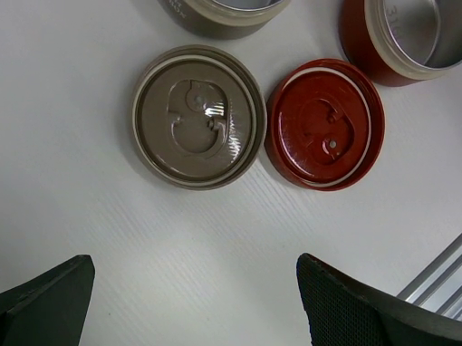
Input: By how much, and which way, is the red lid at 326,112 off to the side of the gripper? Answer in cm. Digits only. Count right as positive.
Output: 12.4
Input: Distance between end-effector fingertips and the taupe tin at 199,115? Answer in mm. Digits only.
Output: 182
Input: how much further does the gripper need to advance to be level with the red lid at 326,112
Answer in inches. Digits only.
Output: 8.0
